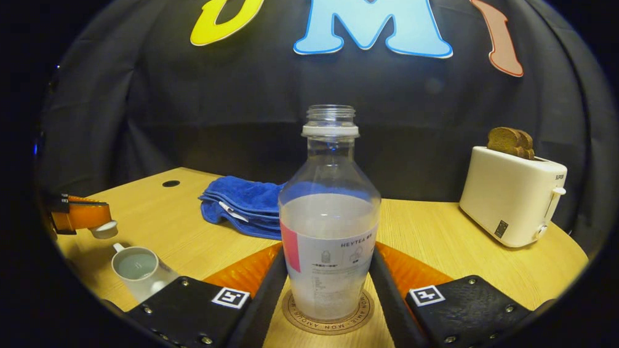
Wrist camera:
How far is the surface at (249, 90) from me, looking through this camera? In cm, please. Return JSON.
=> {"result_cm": 43.8}
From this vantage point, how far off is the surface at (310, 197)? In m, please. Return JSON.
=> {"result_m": 0.095}
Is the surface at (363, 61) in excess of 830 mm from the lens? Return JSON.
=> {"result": false}
